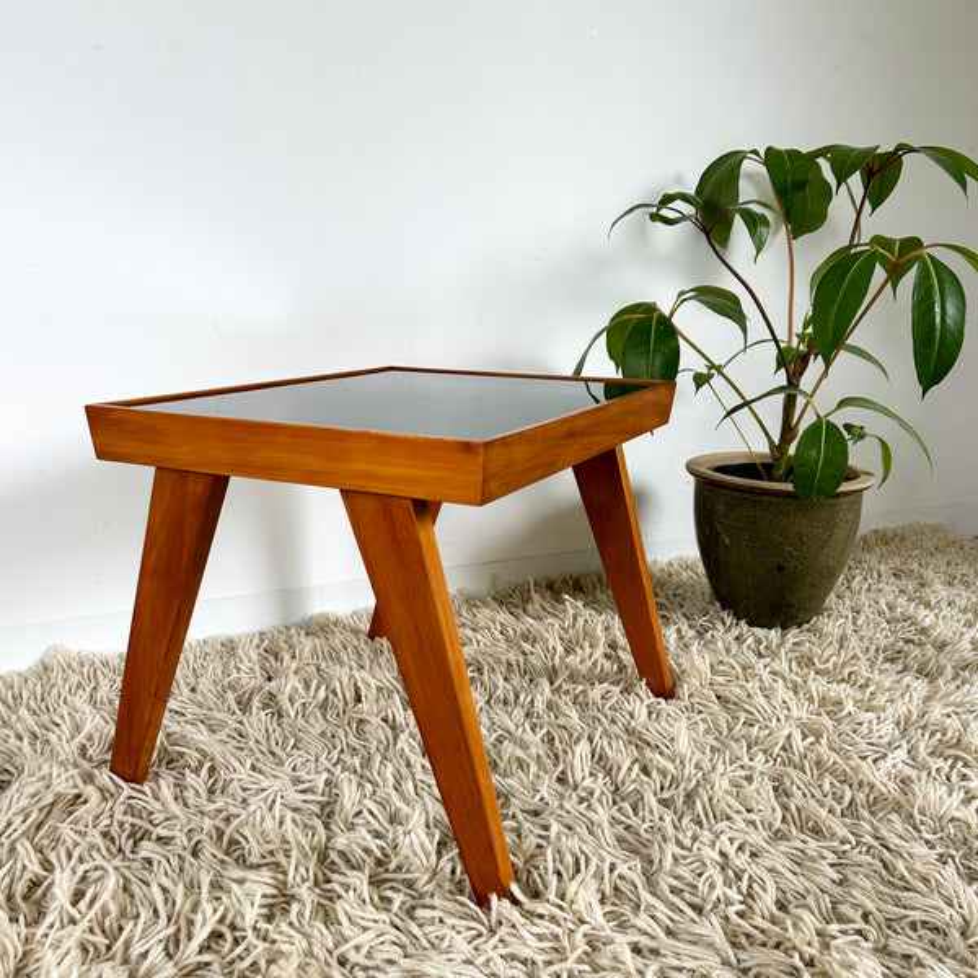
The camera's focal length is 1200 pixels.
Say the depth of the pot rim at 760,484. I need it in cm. That's 148 centimetres.
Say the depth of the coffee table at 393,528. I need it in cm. That's 99 centimetres.
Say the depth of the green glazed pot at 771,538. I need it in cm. That's 148 centimetres.
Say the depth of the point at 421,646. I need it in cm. That's 100 centimetres.
